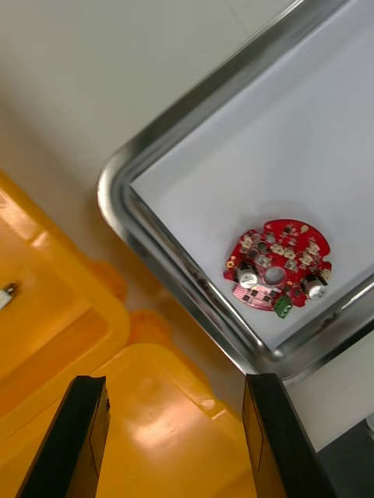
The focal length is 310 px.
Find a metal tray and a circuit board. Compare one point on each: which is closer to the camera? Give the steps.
Metal tray: at (262, 103), depth: about 23.9 cm
Circuit board: at (284, 265), depth: about 26.7 cm
Comparison: 23.9 < 26.7
Answer: metal tray
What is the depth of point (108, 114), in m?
0.232
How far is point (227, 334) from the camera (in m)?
0.262
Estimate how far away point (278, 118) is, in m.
0.243
